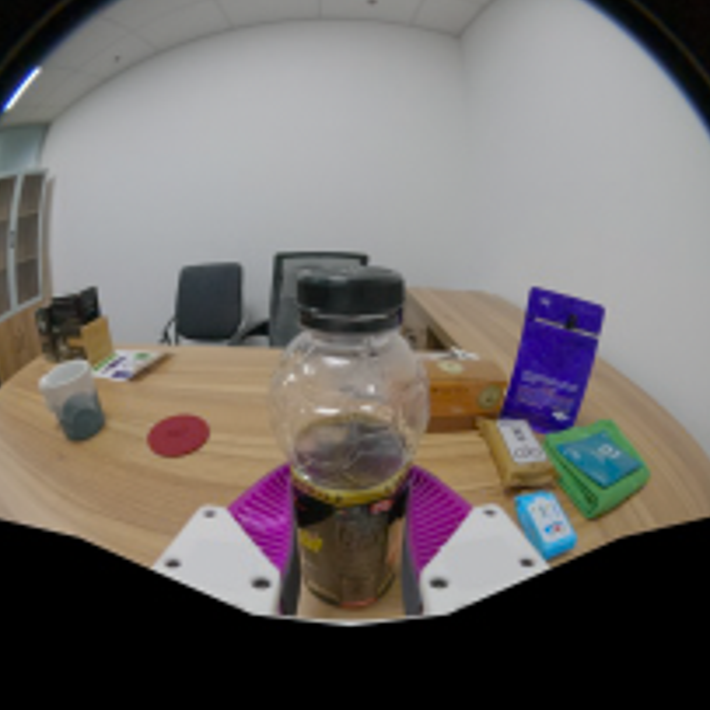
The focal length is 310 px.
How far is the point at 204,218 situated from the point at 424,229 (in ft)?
4.187

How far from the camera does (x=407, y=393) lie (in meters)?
0.097

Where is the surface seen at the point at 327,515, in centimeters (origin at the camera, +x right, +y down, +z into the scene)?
(-1.0, 6.1, 10.5)

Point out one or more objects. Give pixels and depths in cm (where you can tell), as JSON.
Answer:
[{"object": "bottle cap", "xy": [309, 281], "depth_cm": 8.9}, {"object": "black office chair", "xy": [208, 302], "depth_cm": 139.5}, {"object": "clear plastic bottle", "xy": [348, 396]}, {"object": "small dark cup", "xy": [75, 400]}, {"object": "orange box", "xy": [459, 393], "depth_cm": 36.9}, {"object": "red round coaster", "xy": [180, 431], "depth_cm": 35.1}]

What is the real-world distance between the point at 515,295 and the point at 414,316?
1.613 ft

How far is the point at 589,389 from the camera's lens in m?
0.498

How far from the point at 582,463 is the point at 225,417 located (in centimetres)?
46.2

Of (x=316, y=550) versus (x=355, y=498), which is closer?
(x=355, y=498)

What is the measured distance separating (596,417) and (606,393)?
14.5cm

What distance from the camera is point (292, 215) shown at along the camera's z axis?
5.021ft

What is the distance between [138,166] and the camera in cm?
129.7

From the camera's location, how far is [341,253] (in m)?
1.326

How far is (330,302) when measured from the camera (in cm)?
8.8

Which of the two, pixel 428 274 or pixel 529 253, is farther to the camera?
pixel 428 274

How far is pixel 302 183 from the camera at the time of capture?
146.7cm

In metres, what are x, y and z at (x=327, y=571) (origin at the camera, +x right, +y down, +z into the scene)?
(-0.014, 0.112, 0.128)

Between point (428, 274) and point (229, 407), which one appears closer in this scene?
point (229, 407)

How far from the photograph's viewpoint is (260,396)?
0.453 meters
